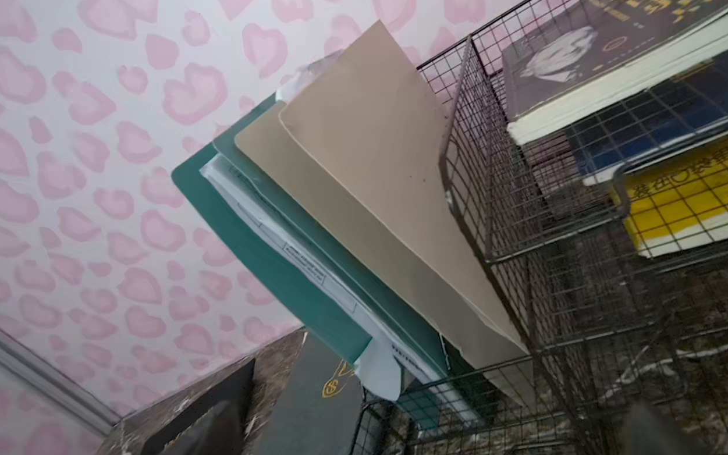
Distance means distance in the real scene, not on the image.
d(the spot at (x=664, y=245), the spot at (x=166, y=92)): 24.5 in.
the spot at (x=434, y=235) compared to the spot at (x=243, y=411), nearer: The spot at (x=434, y=235).
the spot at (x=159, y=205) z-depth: 26.9 in.
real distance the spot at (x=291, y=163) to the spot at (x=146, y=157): 18.8 in.
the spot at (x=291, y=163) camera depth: 10.2 in.
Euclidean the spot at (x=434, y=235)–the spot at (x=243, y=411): 18.6 in.
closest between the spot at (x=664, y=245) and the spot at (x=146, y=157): The spot at (x=664, y=245).
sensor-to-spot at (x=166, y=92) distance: 23.4 in.
